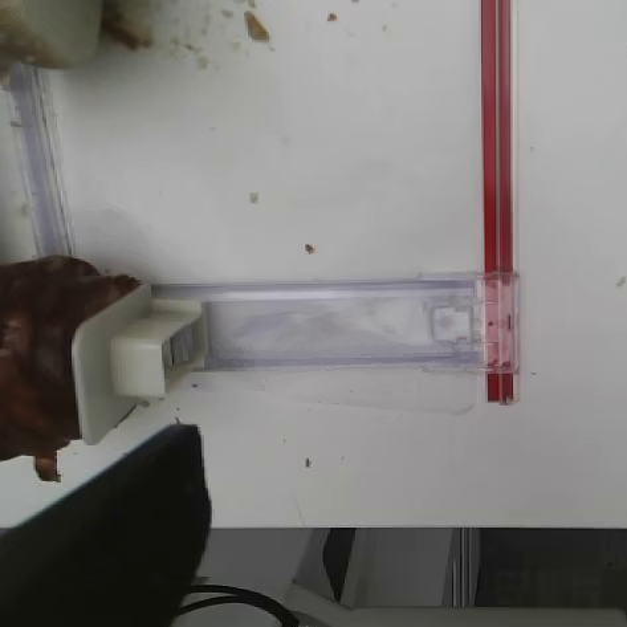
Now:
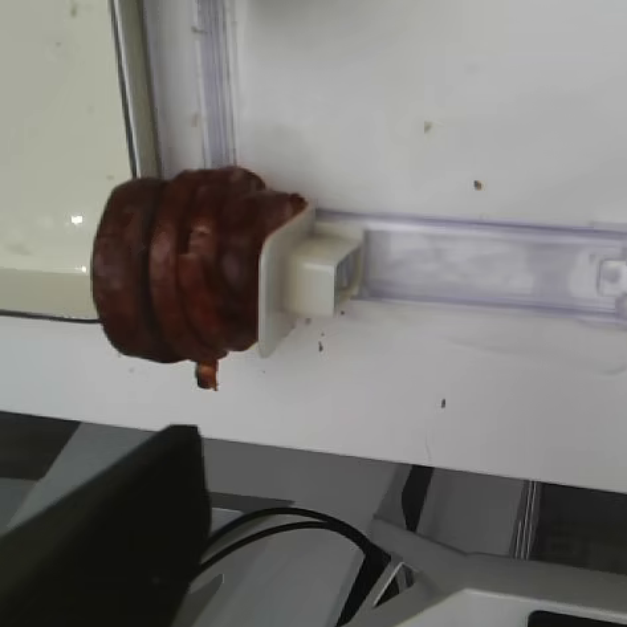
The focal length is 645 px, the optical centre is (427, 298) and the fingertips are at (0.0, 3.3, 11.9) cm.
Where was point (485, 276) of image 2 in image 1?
[328, 334]
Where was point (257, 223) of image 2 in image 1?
[71, 310]
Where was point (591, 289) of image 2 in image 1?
[428, 336]
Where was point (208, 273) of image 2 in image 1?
[23, 367]
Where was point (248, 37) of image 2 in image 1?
[68, 126]
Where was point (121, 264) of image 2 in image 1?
out of view
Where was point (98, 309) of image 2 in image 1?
out of view
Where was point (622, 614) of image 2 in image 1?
out of view
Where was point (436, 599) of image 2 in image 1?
out of view
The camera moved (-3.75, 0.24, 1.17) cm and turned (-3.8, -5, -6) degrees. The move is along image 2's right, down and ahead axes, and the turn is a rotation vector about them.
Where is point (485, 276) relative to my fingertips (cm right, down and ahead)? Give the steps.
Same point in image 1: (328, 334)
Lens distortion: small
Without the rotation = (328, 334) rotated by (3.8, 5, 6) degrees = (384, 284)
Disparity in x = 384 − 485 = -101 px
Pixels from centre = 384 − 427 = -43 px
Depth = (focal length × move right − pixels from centre × move ahead) ÷ disparity = (645 × (-3.75) − (-43) × 1.17) ÷ (-101) = (-2418.75 − (-50.31)) ÷ (-101) = -2368.44 ÷ (-101) = 23.4 cm
Right of the camera = (x − centre x) × depth ÷ focal length = (485 − 427) × 23.4 ÷ 645 = 2.1 cm
Down from the camera = (y − centre y) × depth ÷ focal length = (276 − 298) × 23.4 ÷ 645 = -0.8 cm
From the fingertips = (right, down, depth) − fingertips = (2.1, -0.8, 23.4) − (0.0, 3.3, 11.9) = (2.1, -4.1, 11.5) cm
Between the fingers? no
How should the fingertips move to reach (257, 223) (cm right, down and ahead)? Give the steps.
Same point in image 1: (71, 310)
Lens distortion: small
Without the rotation = (71, 310) rotated by (3.8, 5, 6) degrees = (143, 235)
Disparity in x = 143 − 257 = -114 px
Pixels from centre = 143 − 427 = -284 px
Depth = (focal length × move right − pixels from centre × move ahead) ÷ disparity = (645 × (-3.75) − (-284) × 1.17) ÷ (-114) = (-2418.75 − (-332.28)) ÷ (-114) = -2086.47 ÷ (-114) = 18.3 cm
Right of the camera = (x − centre x) × depth ÷ focal length = (257 − 427) × 18.3 ÷ 645 = -4.8 cm
Down from the camera = (y − centre y) × depth ÷ focal length = (223 − 298) × 18.3 ÷ 645 = -2.1 cm
From the fingertips = (right, down, depth) − fingertips = (-4.8, -2.1, 18.3) − (0.0, 3.3, 11.9) = (-4.8, -5.4, 6.4) cm
Between the fingers? no
